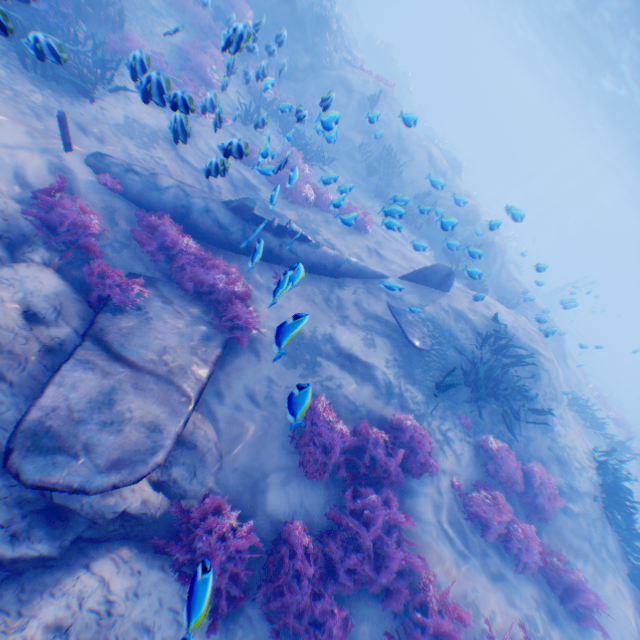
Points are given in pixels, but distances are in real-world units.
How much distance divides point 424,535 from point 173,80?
14.7 m

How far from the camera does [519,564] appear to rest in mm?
6680

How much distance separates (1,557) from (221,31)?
17.6 metres

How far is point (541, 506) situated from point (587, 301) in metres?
69.8

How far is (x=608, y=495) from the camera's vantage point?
9.18 m

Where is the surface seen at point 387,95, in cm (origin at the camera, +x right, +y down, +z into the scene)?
(367, -1220, 1739)

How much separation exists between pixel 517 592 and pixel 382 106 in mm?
20165

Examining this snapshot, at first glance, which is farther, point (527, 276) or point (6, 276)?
point (527, 276)

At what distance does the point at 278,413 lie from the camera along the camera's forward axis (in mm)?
6867

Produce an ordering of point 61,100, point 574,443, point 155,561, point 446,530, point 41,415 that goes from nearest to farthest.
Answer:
point 41,415, point 155,561, point 446,530, point 61,100, point 574,443

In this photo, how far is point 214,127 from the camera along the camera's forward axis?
267 inches

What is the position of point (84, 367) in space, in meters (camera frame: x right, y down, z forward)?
(-3.51, 0.71, 4.77)

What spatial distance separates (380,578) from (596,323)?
63.9 metres

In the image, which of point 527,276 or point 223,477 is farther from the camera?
point 527,276

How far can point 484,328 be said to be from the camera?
33.7 ft

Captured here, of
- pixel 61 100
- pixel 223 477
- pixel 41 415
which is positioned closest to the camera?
pixel 41 415

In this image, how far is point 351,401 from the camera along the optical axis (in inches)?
292

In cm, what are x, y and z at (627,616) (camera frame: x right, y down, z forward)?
(770, 742, 801)

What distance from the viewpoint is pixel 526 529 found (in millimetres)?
7395

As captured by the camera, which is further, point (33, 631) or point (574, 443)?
point (574, 443)

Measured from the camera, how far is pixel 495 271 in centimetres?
1741

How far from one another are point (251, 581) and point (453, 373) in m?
6.43

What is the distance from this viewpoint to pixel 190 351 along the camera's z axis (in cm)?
602
